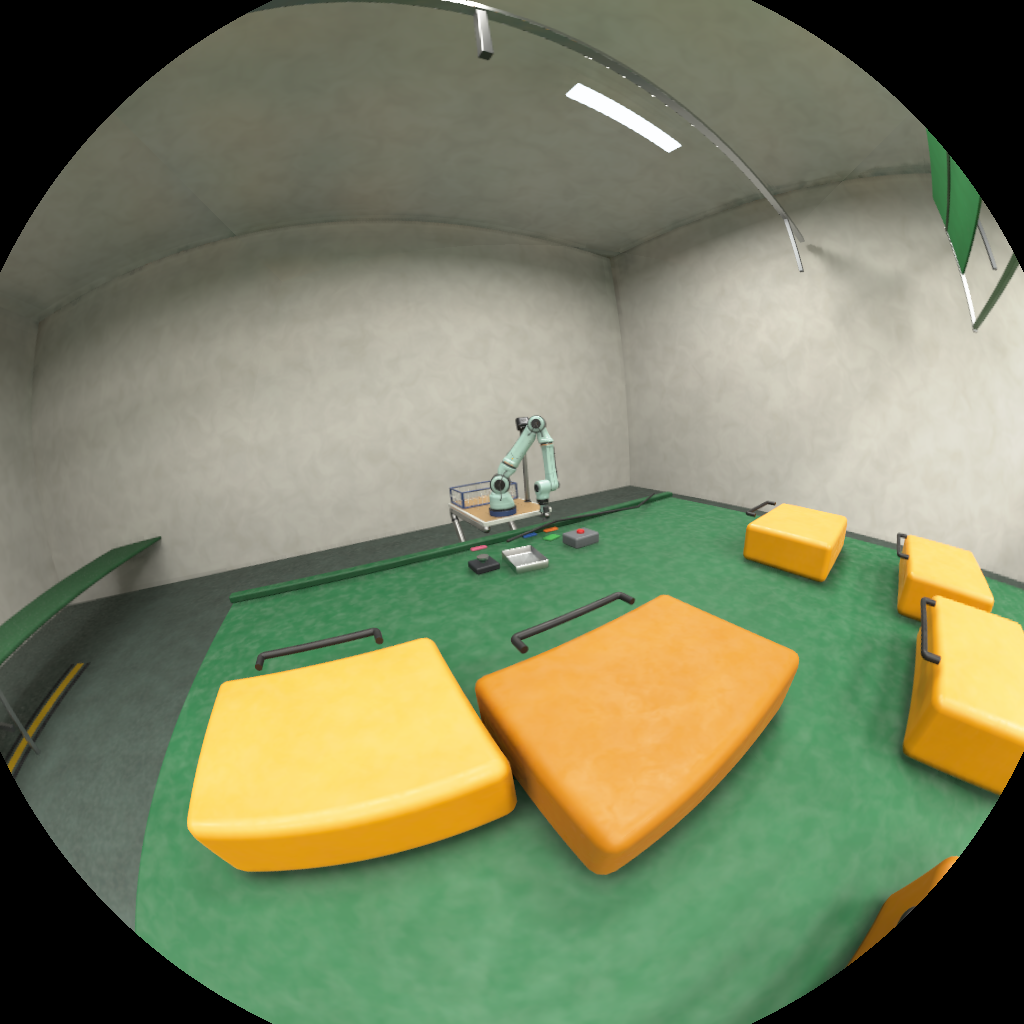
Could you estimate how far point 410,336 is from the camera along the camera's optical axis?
4.683 metres

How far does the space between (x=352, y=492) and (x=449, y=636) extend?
14.342 feet

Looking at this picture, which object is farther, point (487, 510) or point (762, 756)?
point (487, 510)

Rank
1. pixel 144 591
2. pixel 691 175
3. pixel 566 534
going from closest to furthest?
pixel 566 534
pixel 691 175
pixel 144 591

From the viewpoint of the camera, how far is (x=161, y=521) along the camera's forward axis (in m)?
3.245

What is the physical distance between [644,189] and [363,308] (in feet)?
15.992

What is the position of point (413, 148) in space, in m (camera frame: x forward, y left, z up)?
(2.367, 1.233, 4.551)

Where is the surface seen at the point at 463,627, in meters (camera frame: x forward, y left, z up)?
(1.102, 0.164, -0.391)

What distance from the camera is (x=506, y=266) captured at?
5114mm

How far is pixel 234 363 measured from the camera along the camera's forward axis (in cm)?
347.4

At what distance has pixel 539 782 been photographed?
394mm

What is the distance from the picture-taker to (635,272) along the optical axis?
5650mm

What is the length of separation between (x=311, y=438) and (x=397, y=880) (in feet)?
16.887

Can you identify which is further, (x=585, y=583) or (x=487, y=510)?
(x=487, y=510)

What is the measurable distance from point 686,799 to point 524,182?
6174mm

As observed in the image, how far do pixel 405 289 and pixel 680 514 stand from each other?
5.124 m

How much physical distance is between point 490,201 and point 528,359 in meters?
2.987

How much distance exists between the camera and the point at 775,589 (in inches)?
40.80

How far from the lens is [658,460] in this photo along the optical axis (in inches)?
258.08

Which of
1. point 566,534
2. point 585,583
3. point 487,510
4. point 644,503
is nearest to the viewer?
point 585,583

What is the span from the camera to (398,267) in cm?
429.7

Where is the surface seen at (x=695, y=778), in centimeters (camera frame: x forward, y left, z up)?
(32.5, -25.8, -37.5)

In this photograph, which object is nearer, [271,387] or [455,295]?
[271,387]
